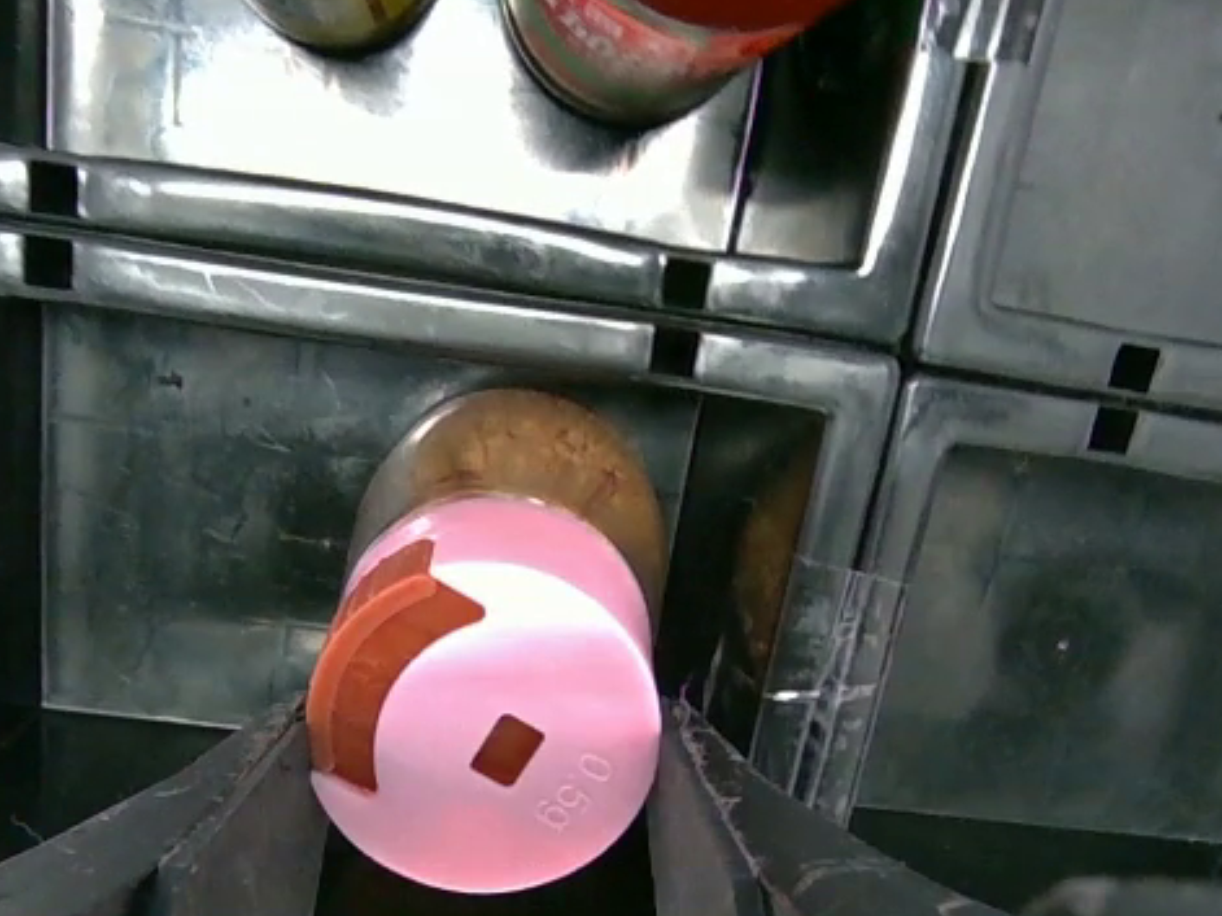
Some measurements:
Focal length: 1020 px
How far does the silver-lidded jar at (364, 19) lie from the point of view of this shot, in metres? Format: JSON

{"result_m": 0.182}

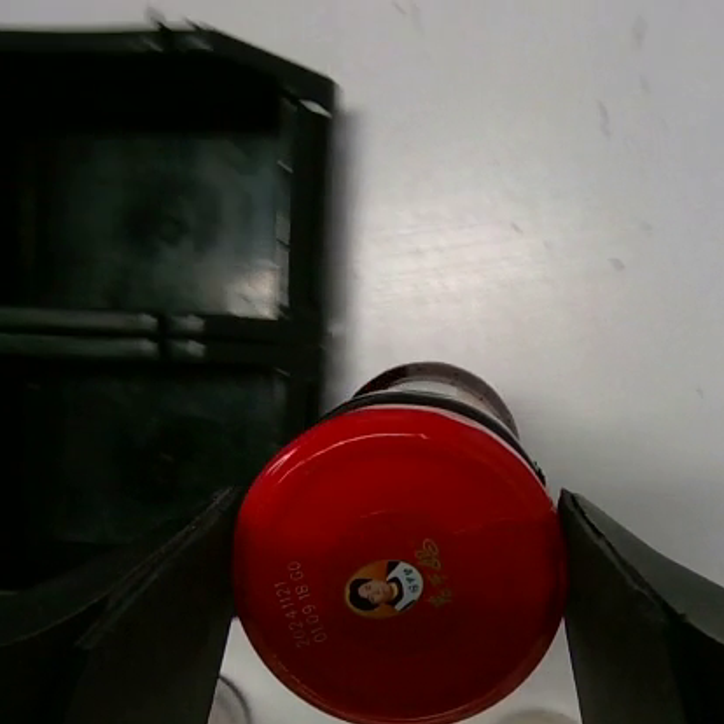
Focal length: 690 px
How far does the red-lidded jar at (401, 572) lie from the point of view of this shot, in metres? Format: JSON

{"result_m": 0.129}

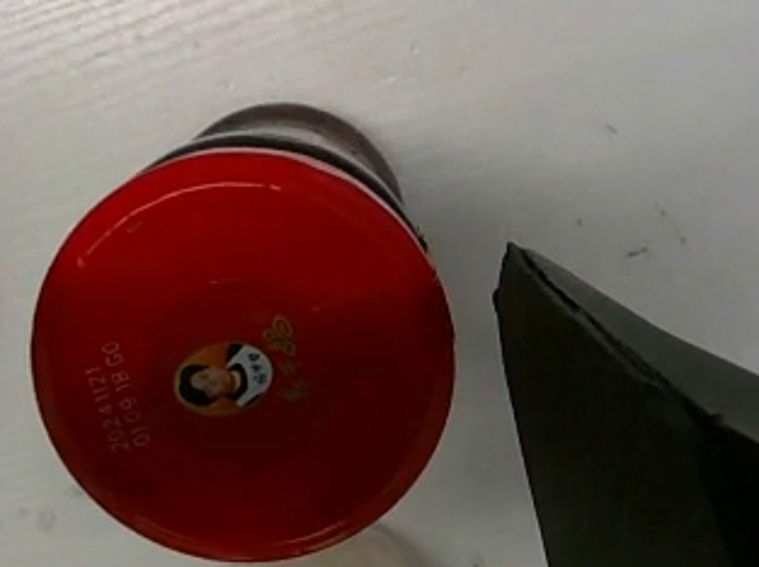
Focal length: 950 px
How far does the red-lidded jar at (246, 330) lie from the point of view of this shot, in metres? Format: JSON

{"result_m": 0.143}

